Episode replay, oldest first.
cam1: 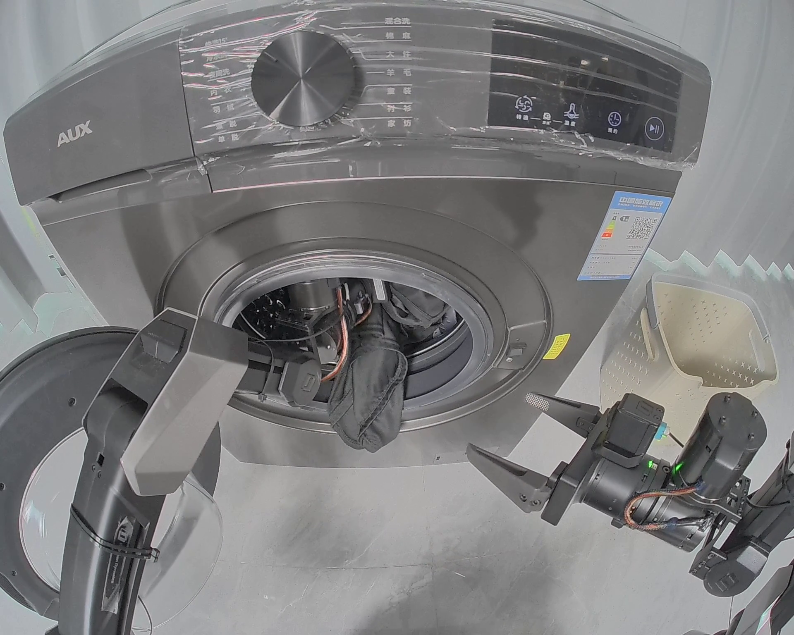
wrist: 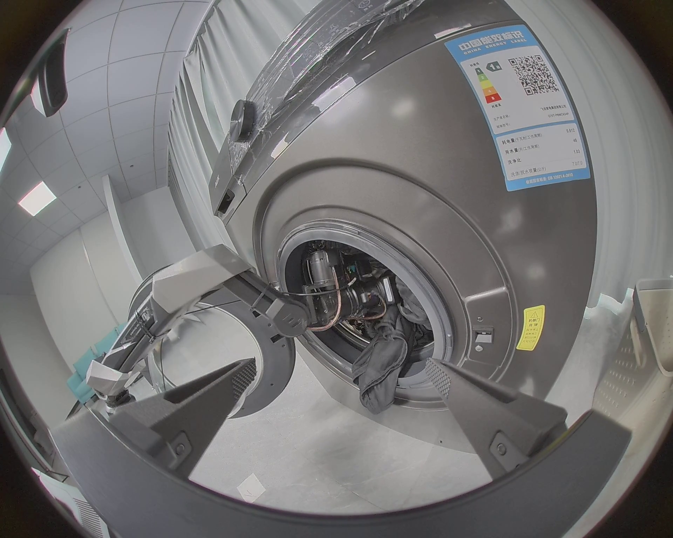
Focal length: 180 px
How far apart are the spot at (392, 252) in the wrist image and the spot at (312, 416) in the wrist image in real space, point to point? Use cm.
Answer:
73.2 cm
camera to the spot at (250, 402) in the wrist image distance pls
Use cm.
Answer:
39.1 cm
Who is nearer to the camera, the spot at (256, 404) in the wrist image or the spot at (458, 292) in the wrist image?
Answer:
the spot at (458, 292) in the wrist image
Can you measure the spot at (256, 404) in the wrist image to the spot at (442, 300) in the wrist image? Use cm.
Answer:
52.9 cm
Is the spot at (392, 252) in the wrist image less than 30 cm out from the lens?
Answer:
yes
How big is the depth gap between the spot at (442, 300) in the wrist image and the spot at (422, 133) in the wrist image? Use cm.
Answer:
6.3 cm
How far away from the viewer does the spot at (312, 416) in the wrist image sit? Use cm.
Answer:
57.9 cm
